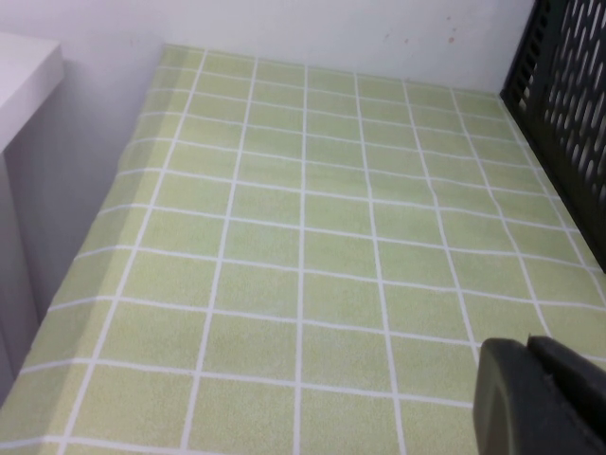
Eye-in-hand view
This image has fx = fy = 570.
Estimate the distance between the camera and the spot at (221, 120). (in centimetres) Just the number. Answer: 46.8
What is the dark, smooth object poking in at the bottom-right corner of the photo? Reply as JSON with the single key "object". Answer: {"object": "gripper finger"}
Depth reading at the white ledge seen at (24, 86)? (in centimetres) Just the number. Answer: 43.1
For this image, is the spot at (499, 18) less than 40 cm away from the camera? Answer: no
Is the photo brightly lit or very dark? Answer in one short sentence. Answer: The photo is brightly lit.
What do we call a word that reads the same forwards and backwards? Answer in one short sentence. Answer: It is called a palindrome.
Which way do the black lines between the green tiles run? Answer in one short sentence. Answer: The lines between the tiles are white, not black, and they run both across and away from the camera in a grid.
